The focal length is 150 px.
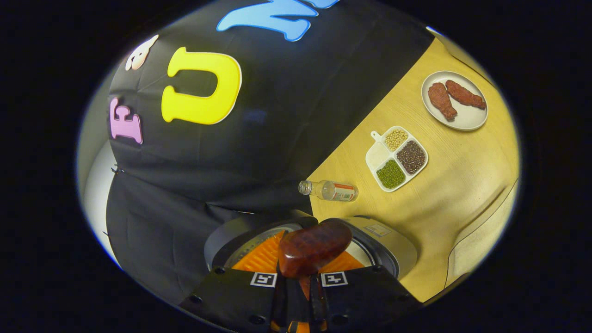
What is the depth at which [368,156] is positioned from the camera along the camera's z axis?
41.3cm

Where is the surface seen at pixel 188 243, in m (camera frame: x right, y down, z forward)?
(-0.785, 0.608, 0.717)

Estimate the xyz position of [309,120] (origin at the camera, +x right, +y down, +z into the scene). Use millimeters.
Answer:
(41, -192, 477)

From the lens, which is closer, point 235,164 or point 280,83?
point 280,83

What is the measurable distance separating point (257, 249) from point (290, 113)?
1.475ft

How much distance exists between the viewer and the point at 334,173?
0.582 metres

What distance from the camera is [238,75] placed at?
31.8cm

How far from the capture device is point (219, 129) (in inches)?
18.63

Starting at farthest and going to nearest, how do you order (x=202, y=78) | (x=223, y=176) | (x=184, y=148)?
(x=223, y=176) → (x=184, y=148) → (x=202, y=78)

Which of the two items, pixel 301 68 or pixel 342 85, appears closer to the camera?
pixel 301 68

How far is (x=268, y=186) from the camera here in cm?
75.3

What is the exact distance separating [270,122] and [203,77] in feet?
0.976

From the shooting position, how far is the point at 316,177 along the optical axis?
2.280 ft

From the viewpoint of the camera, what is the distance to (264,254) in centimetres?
9.3

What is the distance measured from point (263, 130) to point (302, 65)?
287mm

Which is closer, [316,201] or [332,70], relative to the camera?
[332,70]

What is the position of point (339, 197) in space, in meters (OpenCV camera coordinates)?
(0.120, 0.090, 0.401)

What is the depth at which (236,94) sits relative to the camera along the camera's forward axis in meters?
0.363

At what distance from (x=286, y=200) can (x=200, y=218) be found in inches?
22.36

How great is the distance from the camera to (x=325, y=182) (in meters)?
0.399

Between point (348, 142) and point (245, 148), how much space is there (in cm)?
40.8

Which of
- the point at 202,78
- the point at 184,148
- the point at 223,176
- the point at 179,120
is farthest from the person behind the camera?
the point at 223,176

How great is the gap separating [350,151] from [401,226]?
1.128ft
